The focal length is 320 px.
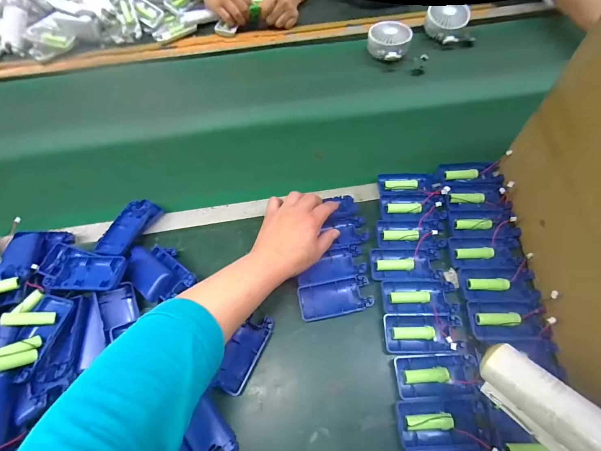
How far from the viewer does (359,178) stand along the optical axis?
618 millimetres

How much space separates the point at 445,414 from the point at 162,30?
885 mm

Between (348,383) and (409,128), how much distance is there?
44.9 centimetres

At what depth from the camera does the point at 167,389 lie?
26.4 centimetres

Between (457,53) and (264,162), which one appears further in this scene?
(457,53)

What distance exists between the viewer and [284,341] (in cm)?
40.5

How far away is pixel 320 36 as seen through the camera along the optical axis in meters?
0.728

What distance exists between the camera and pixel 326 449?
0.347 m

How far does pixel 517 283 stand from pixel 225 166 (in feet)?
1.616

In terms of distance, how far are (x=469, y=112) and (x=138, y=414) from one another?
61.3 cm

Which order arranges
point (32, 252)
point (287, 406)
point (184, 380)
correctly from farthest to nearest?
point (32, 252)
point (287, 406)
point (184, 380)

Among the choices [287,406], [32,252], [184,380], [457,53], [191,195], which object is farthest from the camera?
[457,53]

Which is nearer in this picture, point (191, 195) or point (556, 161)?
point (556, 161)

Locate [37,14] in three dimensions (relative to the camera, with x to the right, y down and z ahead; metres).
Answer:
(-0.580, -0.465, 0.706)

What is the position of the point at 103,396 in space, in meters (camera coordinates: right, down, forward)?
(-0.145, 0.126, 0.237)

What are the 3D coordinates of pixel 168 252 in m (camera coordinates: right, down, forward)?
(-0.188, 0.038, 0.454)

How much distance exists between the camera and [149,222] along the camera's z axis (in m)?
0.484

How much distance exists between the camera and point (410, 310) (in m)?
0.413

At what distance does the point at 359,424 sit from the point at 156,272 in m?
0.305

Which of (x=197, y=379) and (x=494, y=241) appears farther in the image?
(x=494, y=241)

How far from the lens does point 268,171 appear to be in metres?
0.610

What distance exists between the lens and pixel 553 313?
38.3 cm

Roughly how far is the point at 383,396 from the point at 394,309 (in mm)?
102
